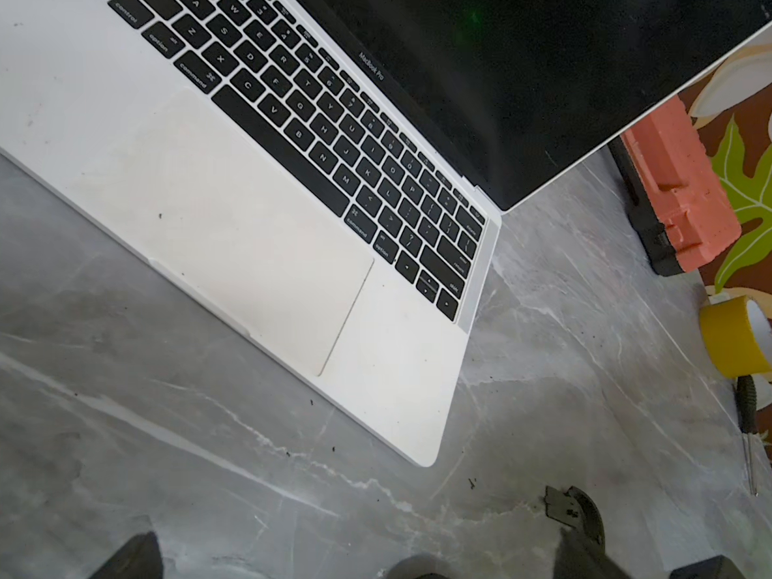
The laptop — left of the gripper or not? Return a boolean. Answer: True
Project the fingertip-to-laptop vector onto the approach axis: how long is it? [centimetres] Use a full sentence. Answer: The gripper's remaining advance to be level with the laptop is 23.3 centimeters.
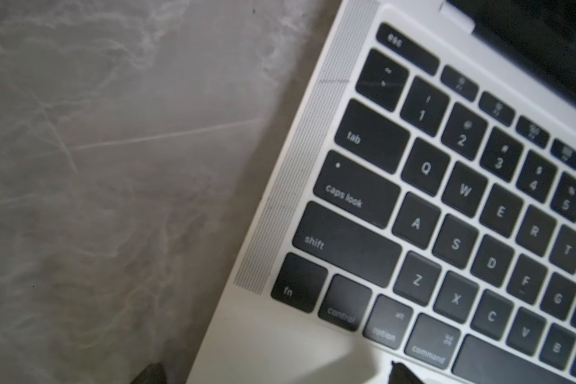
The laptop — left of the gripper or not? Return a boolean. Answer: False
Project the fingertip-to-laptop vector onto the approach axis: how long is it? [centimetres] Use a full sentence. Answer: The gripper's remaining advance to be level with the laptop is 2.8 centimeters.
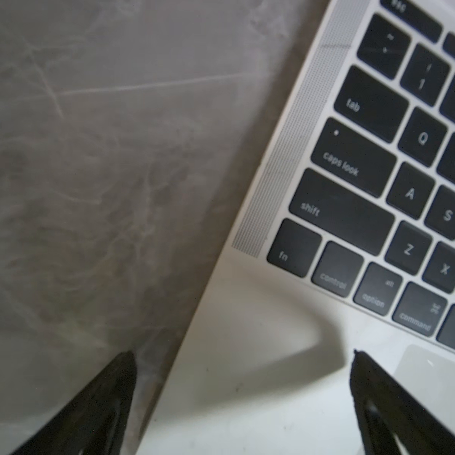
The laptop — left of the gripper or not? Return a boolean. Answer: False
Project the fingertip-to-laptop vector onto the approach axis: how long is it? [centimetres] Use a full sentence. Answer: The gripper's remaining advance to be level with the laptop is 2.4 centimeters.
